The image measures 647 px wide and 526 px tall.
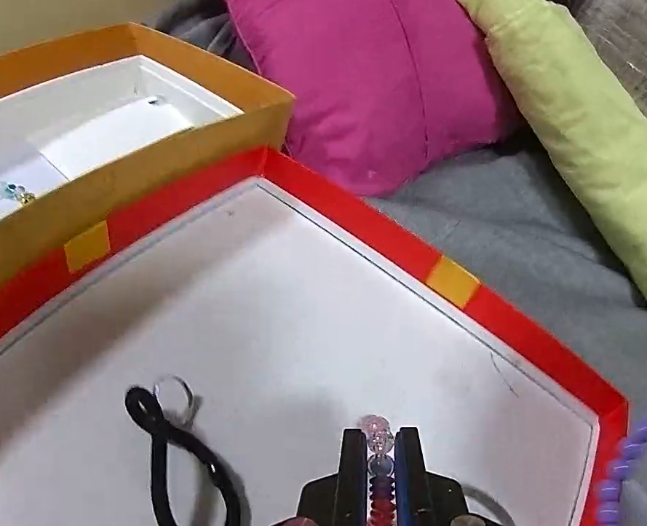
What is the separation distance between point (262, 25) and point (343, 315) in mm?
232

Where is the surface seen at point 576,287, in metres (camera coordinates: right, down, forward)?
(0.210, 0.015, 0.331)

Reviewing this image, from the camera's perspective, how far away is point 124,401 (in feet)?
0.53

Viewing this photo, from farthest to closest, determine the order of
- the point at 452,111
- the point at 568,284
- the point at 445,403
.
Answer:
the point at 452,111 → the point at 568,284 → the point at 445,403

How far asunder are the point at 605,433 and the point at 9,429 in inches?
11.43

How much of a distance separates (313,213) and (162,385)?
0.14m

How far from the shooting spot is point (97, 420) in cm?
15.3

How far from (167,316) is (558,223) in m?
0.38

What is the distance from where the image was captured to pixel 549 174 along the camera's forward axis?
0.41m

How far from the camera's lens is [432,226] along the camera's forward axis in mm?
301

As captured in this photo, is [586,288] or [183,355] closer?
[183,355]

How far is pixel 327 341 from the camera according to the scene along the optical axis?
0.686 feet

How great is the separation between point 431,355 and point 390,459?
113 mm

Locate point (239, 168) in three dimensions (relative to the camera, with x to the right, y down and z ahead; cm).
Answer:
(-5.1, -5.7, 26.1)

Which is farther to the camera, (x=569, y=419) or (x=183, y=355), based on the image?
(x=569, y=419)

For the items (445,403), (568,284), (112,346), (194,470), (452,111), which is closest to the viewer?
(194,470)

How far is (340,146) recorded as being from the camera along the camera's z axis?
0.30 metres

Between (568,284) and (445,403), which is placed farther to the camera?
(568,284)

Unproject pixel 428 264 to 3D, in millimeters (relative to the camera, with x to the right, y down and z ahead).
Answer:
(57, 0, 241)

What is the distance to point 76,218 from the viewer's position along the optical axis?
17.7 cm

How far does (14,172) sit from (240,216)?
15.7 cm

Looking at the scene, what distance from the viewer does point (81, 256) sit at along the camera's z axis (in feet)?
0.61

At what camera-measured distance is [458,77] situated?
1.176 feet
